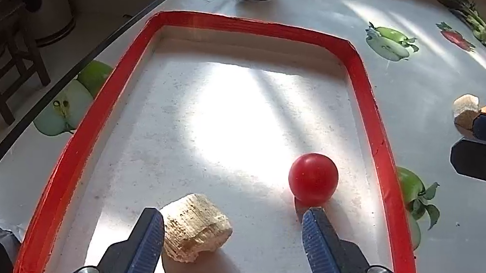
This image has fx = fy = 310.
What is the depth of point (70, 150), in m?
0.169
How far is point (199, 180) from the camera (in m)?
0.199
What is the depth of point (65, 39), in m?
1.684
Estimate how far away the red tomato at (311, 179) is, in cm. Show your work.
Physical span ~ 3.1 cm
Edge pixels: (288, 179), (338, 179)
Apparent span = 338 - 288 = 50 px
Distance from the camera = focal length * physical span / apparent span = 310 * 3.1 / 50 = 19.2 cm
